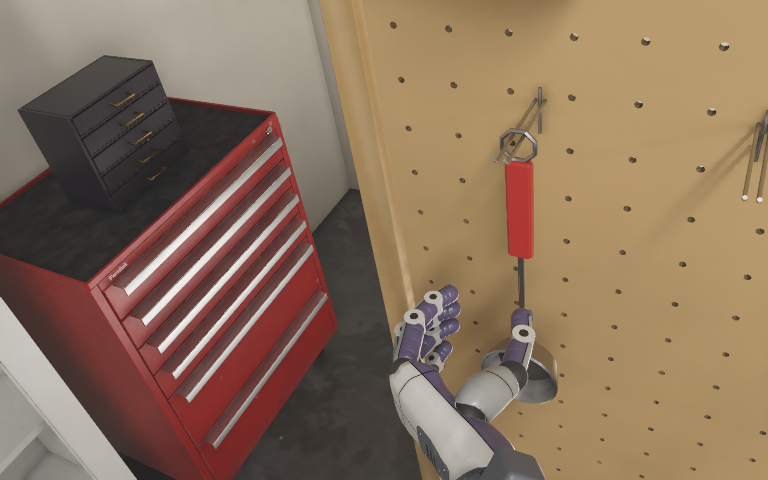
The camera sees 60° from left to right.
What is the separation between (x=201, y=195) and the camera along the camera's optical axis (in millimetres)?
1558

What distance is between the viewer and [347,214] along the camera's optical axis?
296.7 centimetres

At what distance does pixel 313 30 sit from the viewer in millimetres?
2615

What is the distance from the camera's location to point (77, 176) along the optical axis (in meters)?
1.486

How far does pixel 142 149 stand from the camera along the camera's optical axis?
1538mm

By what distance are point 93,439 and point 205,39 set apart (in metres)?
1.248

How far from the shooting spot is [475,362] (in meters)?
0.806

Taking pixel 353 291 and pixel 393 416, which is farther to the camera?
pixel 353 291

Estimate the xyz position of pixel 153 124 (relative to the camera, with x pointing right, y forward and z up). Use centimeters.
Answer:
(-53.8, 155.2, 27.0)

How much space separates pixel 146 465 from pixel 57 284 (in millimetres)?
980

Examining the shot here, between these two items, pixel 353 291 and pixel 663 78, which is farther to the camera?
pixel 353 291

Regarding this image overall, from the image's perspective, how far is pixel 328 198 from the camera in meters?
2.966

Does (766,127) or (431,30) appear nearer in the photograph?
(766,127)

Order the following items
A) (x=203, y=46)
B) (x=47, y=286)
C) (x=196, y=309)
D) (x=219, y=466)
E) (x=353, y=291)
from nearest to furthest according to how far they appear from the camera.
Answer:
(x=47, y=286)
(x=196, y=309)
(x=219, y=466)
(x=203, y=46)
(x=353, y=291)

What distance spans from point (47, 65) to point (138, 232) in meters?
0.560

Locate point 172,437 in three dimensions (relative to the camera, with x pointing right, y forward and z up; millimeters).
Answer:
(-537, 1689, -502)

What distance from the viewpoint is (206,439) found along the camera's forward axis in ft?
5.739

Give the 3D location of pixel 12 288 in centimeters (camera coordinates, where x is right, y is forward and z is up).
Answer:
(-85.3, 152.6, -11.1)

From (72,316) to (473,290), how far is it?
1.078 metres

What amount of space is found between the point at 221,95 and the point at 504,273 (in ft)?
5.784

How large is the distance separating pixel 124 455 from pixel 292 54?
1535 mm

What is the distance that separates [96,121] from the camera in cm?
141.3

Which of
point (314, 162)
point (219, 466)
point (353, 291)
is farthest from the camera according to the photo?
point (314, 162)
